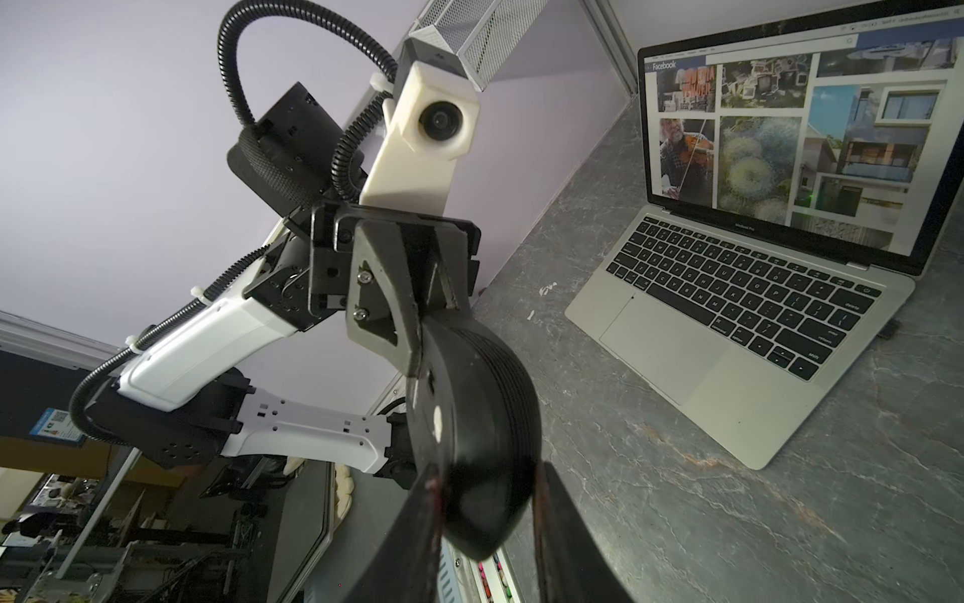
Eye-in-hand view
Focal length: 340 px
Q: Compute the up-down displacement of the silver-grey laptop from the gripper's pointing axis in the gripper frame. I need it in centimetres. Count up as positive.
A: +6.6
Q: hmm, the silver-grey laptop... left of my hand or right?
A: right
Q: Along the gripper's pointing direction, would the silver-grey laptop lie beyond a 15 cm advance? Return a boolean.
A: True
